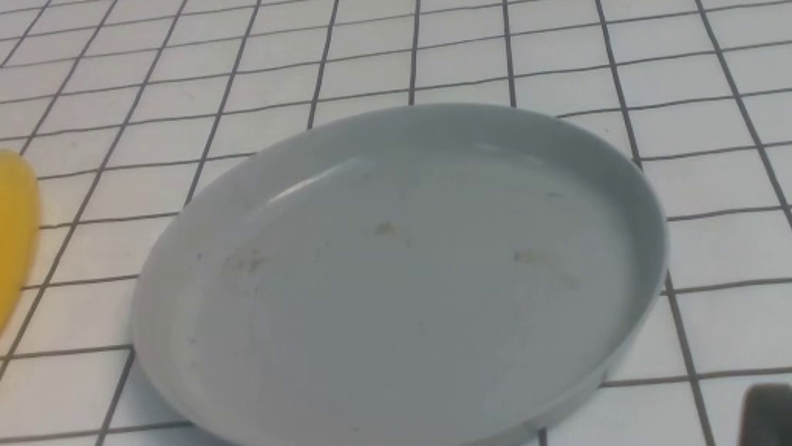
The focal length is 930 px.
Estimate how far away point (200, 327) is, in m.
0.335
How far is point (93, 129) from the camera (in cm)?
44.9
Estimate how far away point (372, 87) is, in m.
0.448
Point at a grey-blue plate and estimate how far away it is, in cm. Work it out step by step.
Location: (407, 285)
Edges: (133, 316), (666, 265)
Size in the image = √((666 - 133)² + (316 - 265)²) = 535 px
Real size ≈ 18.3 cm
Distance from the camera = focal length · real size / size in the image = 930 · 18.3 / 535 = 31.8 cm
